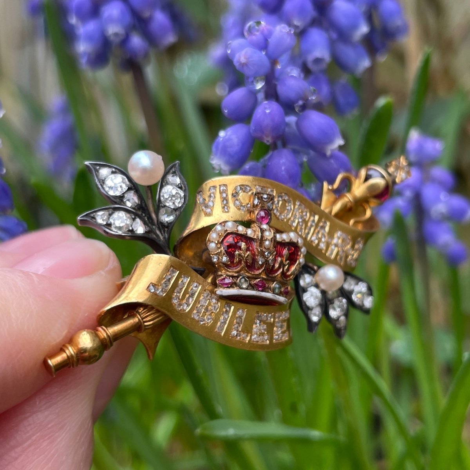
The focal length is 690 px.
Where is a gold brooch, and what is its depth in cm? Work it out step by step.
Position in the image: (233, 258)
Endpoints: (44, 360), (376, 227)
Span in pixels = sqrt((376 - 44)**2 + (360 - 227)**2) = 358 px
Actual span ~ 4.4 cm
Distance from the camera = focal length * actual span / span in pixels = 690 * 4.4 / 358 = 8.5 cm
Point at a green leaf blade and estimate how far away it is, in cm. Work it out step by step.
Position in the image: (262, 432)
Endpoints: (199, 427), (341, 439)
Span in pixels = sqrt((341 - 199)**2 + (439 - 427)**2) = 143 px
Actual span ~ 2.0 cm
Distance from the camera = focal length * actual span / span in pixels = 690 * 2.0 / 143 = 9.7 cm
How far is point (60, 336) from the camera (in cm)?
8.2
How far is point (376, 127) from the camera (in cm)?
10.4
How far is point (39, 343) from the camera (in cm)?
7.9
